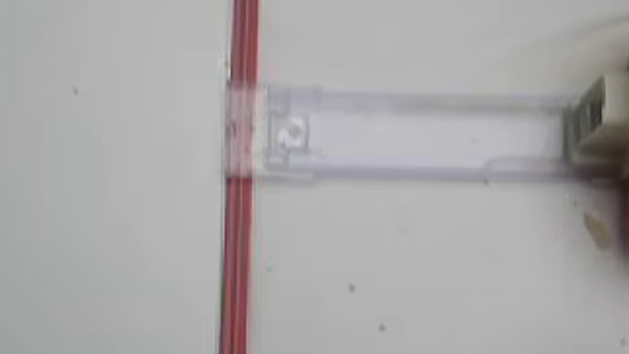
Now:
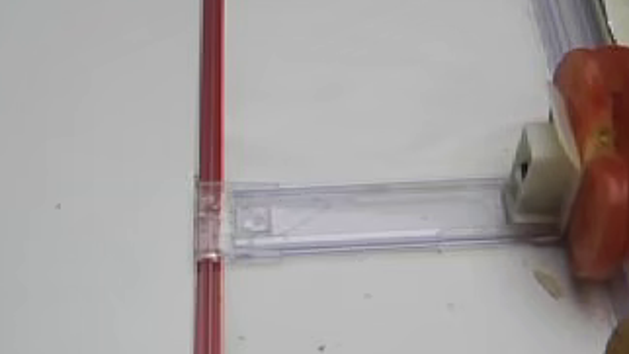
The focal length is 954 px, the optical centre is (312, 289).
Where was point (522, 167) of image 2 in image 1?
[592, 107]
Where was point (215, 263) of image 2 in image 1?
[246, 180]
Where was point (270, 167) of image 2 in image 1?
[313, 57]
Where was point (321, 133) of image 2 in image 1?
[373, 16]
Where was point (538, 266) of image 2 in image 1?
[588, 209]
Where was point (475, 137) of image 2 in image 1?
[545, 36]
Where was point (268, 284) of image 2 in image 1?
[303, 208]
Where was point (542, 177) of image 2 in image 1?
[611, 131]
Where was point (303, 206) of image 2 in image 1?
[346, 112]
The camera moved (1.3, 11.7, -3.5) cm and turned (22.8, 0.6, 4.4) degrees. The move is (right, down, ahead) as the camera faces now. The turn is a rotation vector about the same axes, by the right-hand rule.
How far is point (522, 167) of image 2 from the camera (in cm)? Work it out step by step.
Match in image 1: (592, 107)
Lens distortion: small
Without the rotation = (592, 107) rotated by (-22.8, -0.6, -4.4) degrees = (581, 471)
Parallax in y = 471 - 167 = 304 px
Pixels from centre = 471 - 289 = 182 px
Depth = (focal length · move down - pixels from centre · move ahead) / parallax = (954 · 11.7 - 182 · (-3.5)) / 304 = (11161.8 - (-637)) / 304 = 11798.8 / 304 = 38.8 cm
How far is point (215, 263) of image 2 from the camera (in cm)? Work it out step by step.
Match in image 1: (246, 180)
Lens distortion: small
Without the rotation = (246, 180) rotated by (-22.8, -0.6, -4.4) degrees = (240, 573)
Parallax in y = 573 - 263 = 310 px
Pixels from centre = 573 - 289 = 284 px
Depth = (focal length · move down - pixels from centre · move ahead) / parallax = (954 · 11.7 - 284 · (-3.5)) / 310 = (11161.8 - (-994)) / 310 = 12155.8 / 310 = 39.2 cm
